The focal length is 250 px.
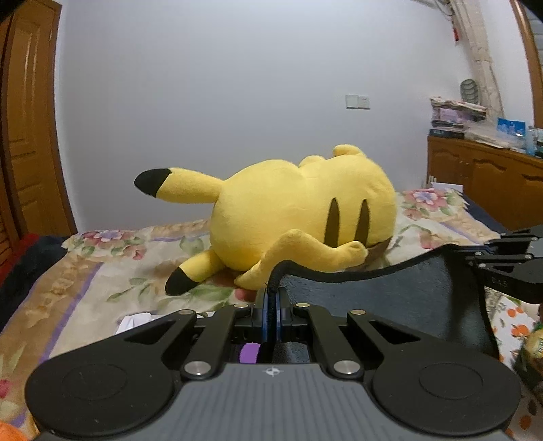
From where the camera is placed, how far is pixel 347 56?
4.119 ft

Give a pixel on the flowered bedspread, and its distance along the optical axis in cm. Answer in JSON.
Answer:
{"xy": [101, 271], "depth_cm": 50.2}

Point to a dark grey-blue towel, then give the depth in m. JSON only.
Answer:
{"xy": [390, 298], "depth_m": 0.203}

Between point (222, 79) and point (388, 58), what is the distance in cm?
111.4

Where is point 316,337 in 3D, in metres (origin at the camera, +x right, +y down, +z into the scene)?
(0.014, 0.033, 0.077)

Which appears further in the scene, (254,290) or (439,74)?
(439,74)

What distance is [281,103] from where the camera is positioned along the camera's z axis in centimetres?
133.8

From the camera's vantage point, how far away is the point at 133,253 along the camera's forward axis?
60.1 centimetres

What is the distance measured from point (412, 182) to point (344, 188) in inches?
59.89

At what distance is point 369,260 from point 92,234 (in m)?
0.787

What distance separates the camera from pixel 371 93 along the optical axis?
1368 millimetres

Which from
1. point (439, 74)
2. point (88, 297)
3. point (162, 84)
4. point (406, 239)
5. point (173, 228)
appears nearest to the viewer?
point (88, 297)

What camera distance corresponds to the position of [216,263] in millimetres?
505

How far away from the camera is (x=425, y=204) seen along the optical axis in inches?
30.87

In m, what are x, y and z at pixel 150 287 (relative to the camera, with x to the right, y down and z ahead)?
(-0.263, 0.110, 0.480)

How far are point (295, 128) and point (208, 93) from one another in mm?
554

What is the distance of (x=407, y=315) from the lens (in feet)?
0.627

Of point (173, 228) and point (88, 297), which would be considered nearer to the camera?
point (88, 297)

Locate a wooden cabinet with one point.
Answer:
(492, 179)

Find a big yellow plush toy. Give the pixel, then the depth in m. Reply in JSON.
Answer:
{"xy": [299, 210], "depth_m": 0.436}

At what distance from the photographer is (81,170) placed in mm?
1263
